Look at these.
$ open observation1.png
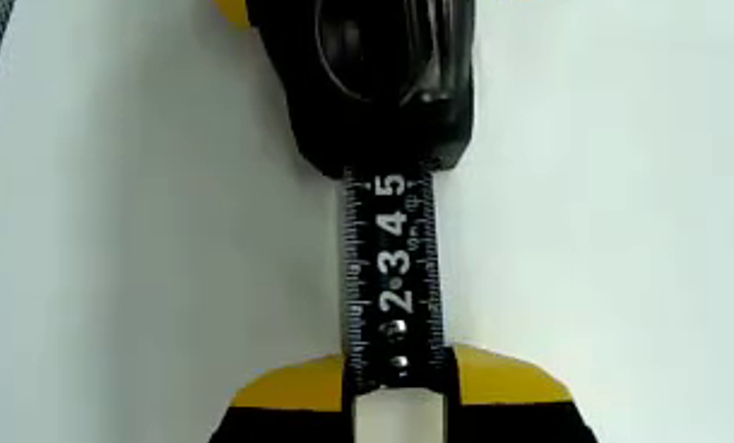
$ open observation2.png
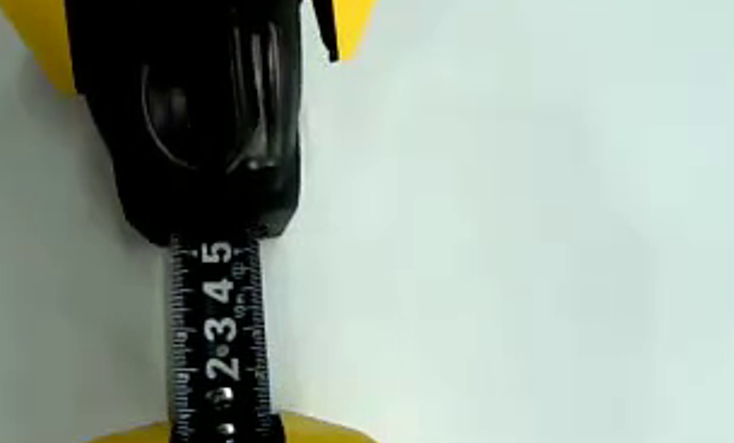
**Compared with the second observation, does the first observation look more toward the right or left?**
Left

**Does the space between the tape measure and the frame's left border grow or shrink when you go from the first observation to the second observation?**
Shrink

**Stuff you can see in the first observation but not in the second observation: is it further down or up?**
Down

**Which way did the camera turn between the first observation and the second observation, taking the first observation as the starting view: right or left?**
Right

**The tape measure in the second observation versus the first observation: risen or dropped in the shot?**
Dropped

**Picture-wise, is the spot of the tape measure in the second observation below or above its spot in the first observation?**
Below

